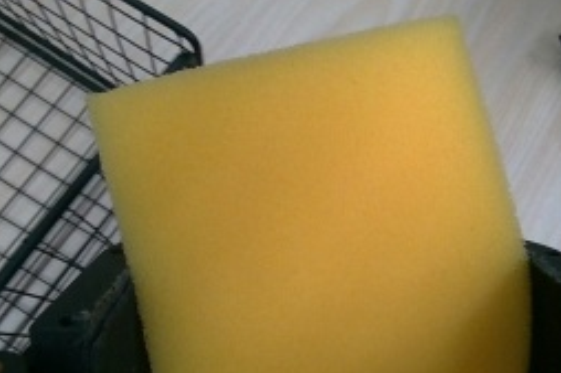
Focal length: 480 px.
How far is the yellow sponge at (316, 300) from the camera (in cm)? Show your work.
Real span ≈ 6.6 cm
Edges: (148, 341), (521, 252)
Apparent span = √((521 − 148)² + (341 − 252)²) = 383 px
Depth = focal length × real span ÷ apparent span = 480 × 6.6 ÷ 383 = 8.3 cm
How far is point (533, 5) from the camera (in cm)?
24.6
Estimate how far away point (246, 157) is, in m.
0.077
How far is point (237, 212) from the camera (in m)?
0.077
